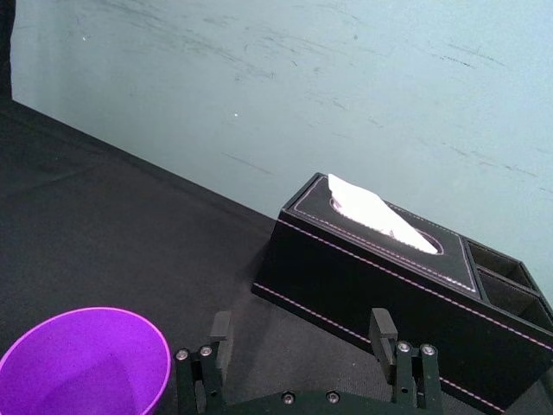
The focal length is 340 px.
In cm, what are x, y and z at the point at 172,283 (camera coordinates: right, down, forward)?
(-9.7, 6.3, 30.7)

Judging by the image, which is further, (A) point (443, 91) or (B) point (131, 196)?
(A) point (443, 91)

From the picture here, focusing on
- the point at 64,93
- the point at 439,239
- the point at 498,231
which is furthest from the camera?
the point at 64,93

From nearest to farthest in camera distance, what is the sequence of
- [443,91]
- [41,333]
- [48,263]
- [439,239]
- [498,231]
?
[41,333] → [48,263] → [439,239] → [443,91] → [498,231]

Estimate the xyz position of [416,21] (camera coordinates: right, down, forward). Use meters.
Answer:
(0.219, -0.307, 0.539)

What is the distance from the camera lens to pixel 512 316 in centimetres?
25.1

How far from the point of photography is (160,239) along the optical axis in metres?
0.353

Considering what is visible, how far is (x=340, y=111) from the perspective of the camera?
629 mm

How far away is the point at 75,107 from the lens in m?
0.833

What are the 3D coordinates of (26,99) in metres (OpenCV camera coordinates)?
(-0.656, -0.293, 0.873)

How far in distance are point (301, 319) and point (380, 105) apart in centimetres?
43.6

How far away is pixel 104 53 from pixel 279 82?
0.418m

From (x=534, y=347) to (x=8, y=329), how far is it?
14.68 inches

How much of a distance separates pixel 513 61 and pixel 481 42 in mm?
56

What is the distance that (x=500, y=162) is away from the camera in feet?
1.882

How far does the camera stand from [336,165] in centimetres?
66.8

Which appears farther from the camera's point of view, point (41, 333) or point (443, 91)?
point (443, 91)

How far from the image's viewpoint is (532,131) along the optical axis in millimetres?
543

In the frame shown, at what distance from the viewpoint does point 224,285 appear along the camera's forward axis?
32.4 cm

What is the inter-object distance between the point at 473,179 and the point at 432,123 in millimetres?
124

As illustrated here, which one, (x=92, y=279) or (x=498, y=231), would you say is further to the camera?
(x=498, y=231)

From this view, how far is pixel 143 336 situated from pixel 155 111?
0.694m

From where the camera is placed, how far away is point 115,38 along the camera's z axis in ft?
2.391
